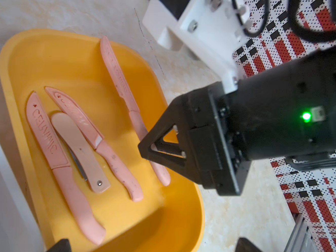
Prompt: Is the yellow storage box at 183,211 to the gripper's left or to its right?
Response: Should be right.

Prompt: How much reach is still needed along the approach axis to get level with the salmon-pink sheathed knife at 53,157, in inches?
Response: Something like 3.9 inches.

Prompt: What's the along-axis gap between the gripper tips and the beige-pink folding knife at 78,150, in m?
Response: Still 0.117 metres.

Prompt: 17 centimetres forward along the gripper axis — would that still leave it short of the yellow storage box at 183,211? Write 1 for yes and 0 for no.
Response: 0

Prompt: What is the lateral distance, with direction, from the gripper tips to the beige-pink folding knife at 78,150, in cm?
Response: About 8.6 centimetres to the left, I think.

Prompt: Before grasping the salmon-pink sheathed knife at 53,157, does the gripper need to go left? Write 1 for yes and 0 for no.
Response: 1

